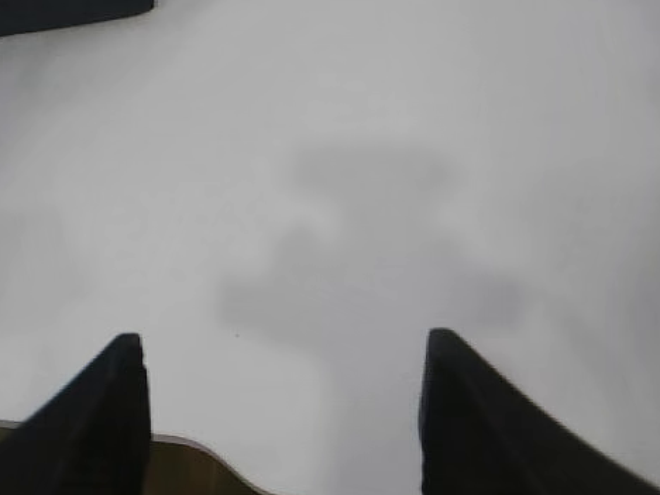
Pixel x=171, y=295 lies at roughly sixteen inches from the camera.
Along the camera's viewing axis, pixel x=519, y=246 is seventeen inches out.
Pixel x=112, y=20 is at a depth of twenty-one inches.
The depth at pixel x=392, y=66 is twenty inches.
Pixel x=519, y=246 and pixel x=209, y=92 are nine inches apart.
The depth at pixel x=251, y=192 is eighteen inches.
